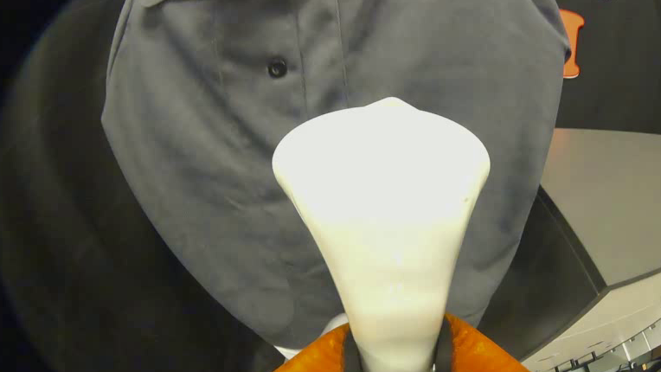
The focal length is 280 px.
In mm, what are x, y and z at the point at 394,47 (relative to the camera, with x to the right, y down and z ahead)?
(42, -124, 191)

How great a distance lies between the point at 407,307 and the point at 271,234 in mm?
215

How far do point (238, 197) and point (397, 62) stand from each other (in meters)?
0.20

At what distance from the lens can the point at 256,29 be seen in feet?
0.63

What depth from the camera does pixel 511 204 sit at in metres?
0.23

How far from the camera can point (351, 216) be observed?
11.4 centimetres

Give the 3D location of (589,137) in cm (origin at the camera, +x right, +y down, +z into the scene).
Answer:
(45.7, -11.9, 34.8)

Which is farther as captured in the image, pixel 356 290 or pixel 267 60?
pixel 267 60

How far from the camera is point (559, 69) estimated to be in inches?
6.36

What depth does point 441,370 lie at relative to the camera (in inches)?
2.91

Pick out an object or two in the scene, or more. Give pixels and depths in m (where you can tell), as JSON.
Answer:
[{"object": "grey polo shirt", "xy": [217, 144], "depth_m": 0.248}, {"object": "white garment steamer", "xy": [383, 179]}, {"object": "grey cabinet", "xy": [641, 196], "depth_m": 0.194}]

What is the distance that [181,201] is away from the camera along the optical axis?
281mm

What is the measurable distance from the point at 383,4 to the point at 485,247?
289 millimetres

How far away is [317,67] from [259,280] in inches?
11.14

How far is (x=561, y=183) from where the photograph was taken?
25.3 cm

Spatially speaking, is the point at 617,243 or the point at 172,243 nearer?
the point at 617,243

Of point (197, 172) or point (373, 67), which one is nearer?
point (373, 67)

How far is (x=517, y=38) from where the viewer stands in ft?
0.54
